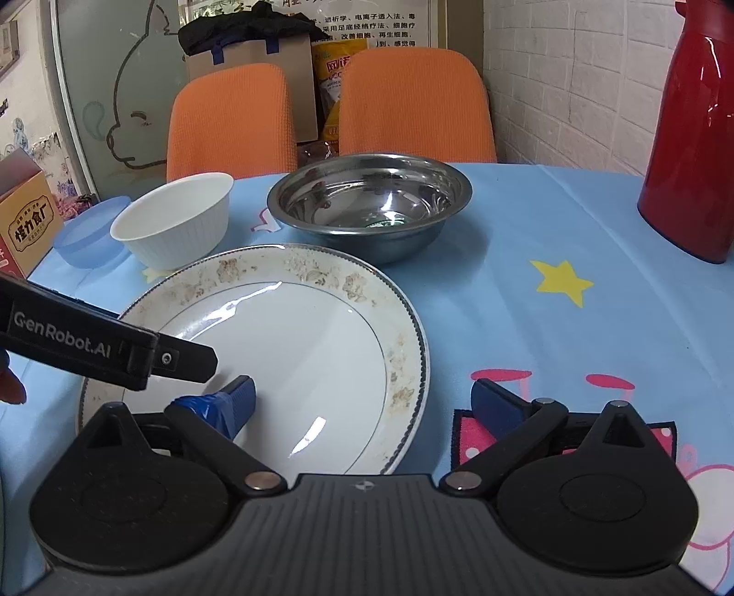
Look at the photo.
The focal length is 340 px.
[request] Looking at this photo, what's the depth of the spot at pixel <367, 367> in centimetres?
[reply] 16 cm
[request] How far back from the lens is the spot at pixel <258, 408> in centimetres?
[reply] 16 cm
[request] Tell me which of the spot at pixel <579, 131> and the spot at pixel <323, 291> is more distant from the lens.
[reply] the spot at pixel <579, 131>
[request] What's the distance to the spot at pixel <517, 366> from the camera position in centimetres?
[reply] 17 cm
